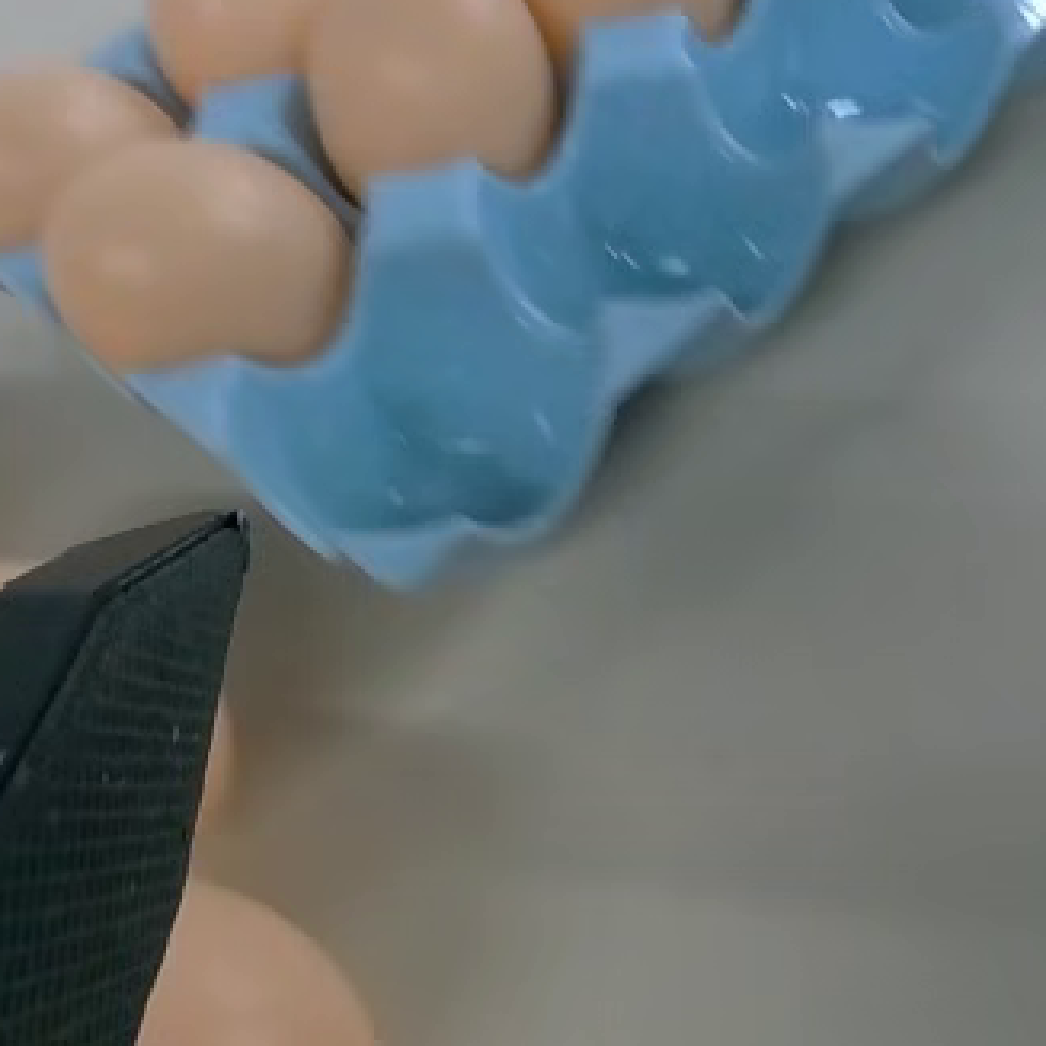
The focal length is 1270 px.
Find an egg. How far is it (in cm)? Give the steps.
Position in the image: (433, 75)
Edges: (307, 71), (549, 51)
Size in pixels = √((549 − 307)² + (71 − 51)²) = 243 px
Real size ≈ 3.5 cm
Distance = focal length × real size ÷ size in pixels = 1270 × 3.5 ÷ 243 = 18.3 cm
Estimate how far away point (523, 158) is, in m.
0.185
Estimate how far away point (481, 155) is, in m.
0.180
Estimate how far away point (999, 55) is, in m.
0.206
